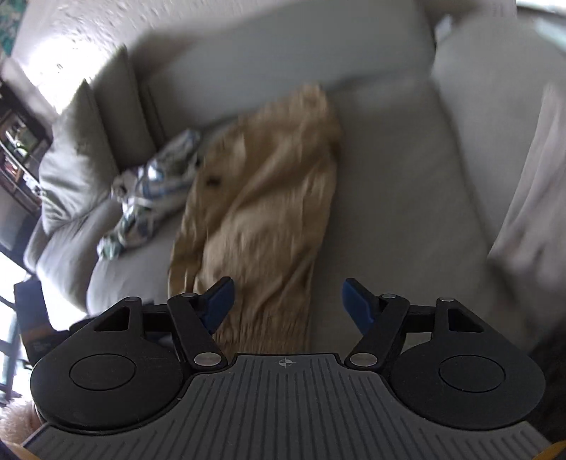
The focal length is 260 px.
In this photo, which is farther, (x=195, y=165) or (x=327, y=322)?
(x=195, y=165)

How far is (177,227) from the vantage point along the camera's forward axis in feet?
1.52

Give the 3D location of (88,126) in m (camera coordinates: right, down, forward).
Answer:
(-0.720, -0.375, 0.681)

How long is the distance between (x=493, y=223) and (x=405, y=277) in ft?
0.41

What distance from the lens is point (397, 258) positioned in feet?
0.86

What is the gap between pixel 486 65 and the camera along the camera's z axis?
294 millimetres

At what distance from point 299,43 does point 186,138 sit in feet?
1.34

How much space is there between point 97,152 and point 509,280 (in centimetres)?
107.6

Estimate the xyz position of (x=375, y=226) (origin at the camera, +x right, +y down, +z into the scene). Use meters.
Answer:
(0.101, -0.005, 0.298)

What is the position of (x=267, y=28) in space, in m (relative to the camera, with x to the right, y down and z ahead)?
(-0.056, -0.511, 0.520)

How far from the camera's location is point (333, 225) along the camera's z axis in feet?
1.06

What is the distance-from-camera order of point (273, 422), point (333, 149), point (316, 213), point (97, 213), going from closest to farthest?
point (273, 422), point (316, 213), point (333, 149), point (97, 213)

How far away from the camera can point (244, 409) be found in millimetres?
43

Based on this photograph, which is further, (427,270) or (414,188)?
(414,188)

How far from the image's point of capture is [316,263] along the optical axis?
300 millimetres

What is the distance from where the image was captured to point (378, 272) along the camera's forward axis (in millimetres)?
263

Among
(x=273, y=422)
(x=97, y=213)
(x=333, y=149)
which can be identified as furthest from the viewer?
(x=97, y=213)

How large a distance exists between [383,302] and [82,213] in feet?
3.93

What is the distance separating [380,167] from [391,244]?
0.13m

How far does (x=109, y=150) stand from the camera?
2.446ft

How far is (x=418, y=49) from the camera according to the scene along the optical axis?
1.415ft

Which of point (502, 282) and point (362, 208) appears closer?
point (502, 282)

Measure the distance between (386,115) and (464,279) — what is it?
1.065ft
